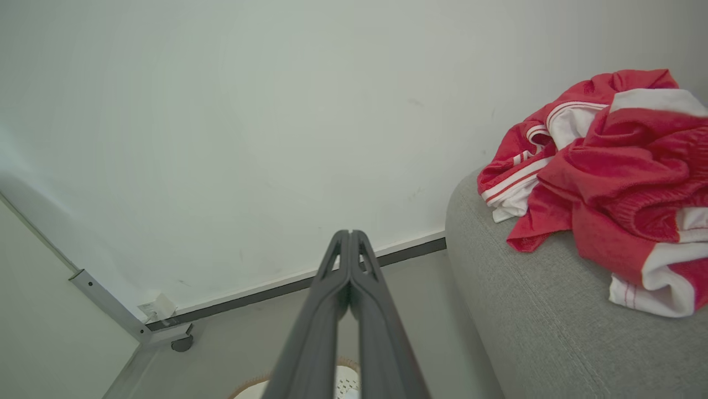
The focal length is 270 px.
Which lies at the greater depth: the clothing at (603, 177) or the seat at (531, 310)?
The seat
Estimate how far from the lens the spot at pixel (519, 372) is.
25.7 cm
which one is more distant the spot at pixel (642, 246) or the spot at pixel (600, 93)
The spot at pixel (600, 93)
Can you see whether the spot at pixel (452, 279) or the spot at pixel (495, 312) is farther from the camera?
The spot at pixel (452, 279)
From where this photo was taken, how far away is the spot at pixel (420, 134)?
64.5 cm
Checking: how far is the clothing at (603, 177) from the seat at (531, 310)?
13.0 cm
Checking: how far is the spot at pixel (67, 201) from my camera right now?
77.9 cm
